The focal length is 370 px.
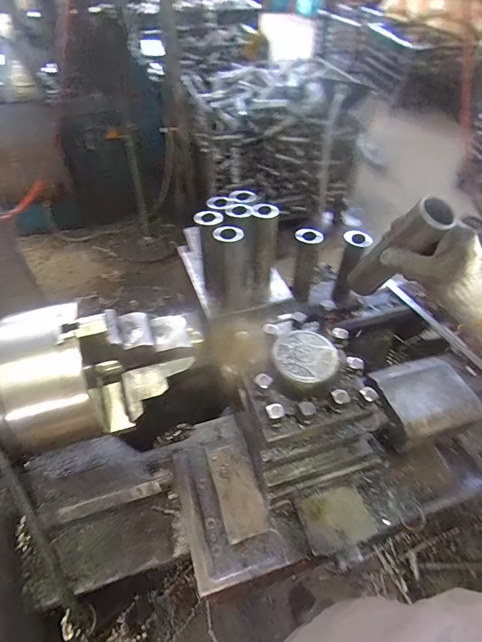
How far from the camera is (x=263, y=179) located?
205.5 cm

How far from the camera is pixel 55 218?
7.325 feet

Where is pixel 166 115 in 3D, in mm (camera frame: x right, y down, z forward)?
(-403, -1115, 2001)

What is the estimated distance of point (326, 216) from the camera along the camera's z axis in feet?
7.774

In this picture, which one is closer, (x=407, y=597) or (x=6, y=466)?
(x=6, y=466)

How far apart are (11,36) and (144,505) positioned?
2.205 meters

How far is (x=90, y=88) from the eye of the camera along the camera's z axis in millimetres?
1930

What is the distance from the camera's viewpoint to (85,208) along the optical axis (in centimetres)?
224.2

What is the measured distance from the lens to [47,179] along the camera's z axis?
2.150 metres

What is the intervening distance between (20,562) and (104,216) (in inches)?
80.97

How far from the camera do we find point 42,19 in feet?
5.710

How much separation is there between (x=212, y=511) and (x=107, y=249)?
205.4 centimetres

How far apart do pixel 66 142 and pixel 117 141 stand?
0.278 metres

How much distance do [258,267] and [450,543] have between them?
3.990ft

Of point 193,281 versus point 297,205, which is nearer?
point 193,281

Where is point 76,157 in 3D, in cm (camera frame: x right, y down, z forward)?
(-94.6, -94.0, 211.7)

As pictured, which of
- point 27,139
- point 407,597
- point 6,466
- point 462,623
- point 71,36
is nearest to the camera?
point 462,623

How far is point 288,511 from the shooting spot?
21.23 inches

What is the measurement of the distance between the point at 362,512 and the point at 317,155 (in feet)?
6.282

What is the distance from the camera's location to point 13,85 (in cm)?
186.8

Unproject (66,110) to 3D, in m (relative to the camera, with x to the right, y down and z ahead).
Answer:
(-0.934, -1.131, 1.980)

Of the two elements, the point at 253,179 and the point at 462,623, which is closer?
the point at 462,623

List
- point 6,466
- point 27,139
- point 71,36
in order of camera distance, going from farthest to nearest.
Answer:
1. point 27,139
2. point 71,36
3. point 6,466
